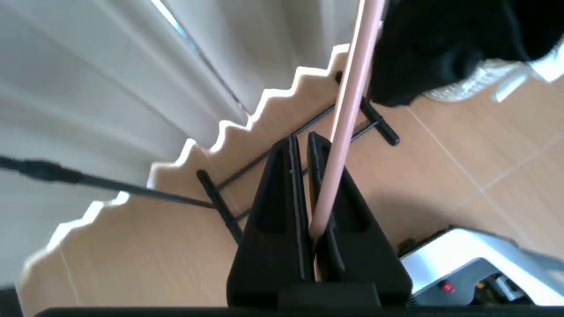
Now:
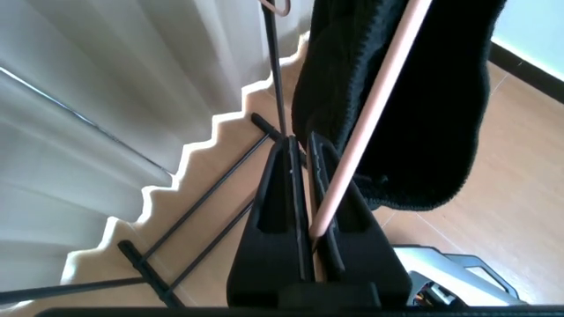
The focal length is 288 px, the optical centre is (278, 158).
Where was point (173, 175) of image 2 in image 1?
[249, 116]
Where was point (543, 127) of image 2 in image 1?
out of view
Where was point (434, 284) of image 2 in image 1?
[501, 276]
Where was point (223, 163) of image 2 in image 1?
[299, 114]
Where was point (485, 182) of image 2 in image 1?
out of view
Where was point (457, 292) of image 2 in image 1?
[525, 288]
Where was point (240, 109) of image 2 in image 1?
[325, 67]
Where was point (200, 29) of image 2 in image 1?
out of view
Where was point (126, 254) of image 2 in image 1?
[201, 181]
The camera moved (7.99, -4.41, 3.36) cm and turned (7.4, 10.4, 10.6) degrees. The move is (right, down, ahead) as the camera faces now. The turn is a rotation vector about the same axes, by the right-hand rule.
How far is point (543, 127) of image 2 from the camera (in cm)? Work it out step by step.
Match in image 1: out of view, so can't triangulate
Depth: about 122.8 cm
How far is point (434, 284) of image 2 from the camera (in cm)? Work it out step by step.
Match in image 1: (501, 276)
Lens distortion: too large to triangulate
Depth: about 88.0 cm
